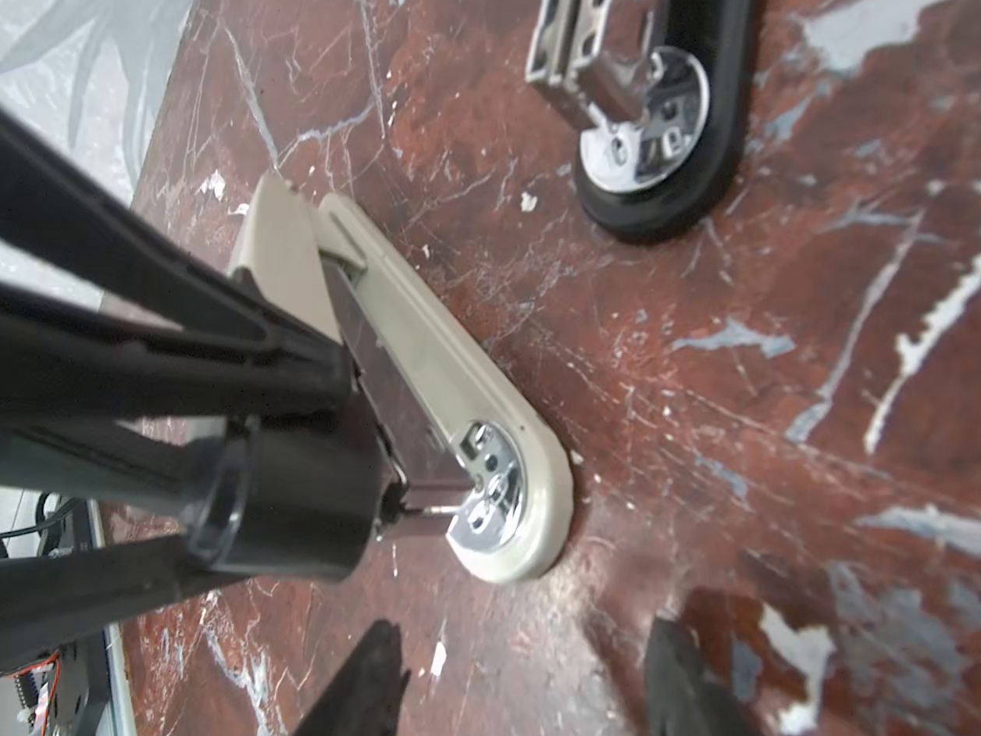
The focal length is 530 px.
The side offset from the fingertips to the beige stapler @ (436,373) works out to 2 centimeters left.
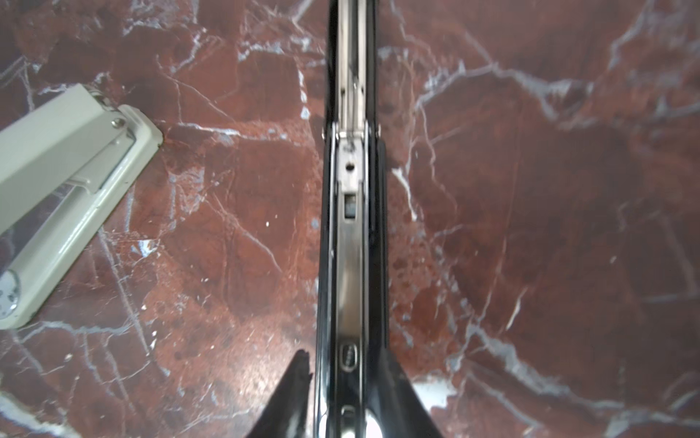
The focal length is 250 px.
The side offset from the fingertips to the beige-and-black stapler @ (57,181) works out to 14 centimeters left.
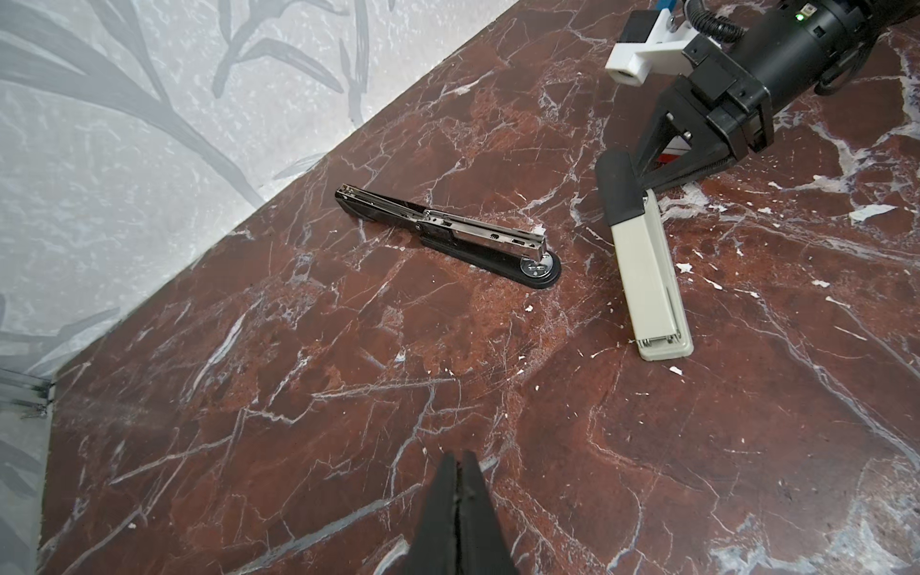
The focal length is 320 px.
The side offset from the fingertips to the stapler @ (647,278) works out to 14 centimeters right.
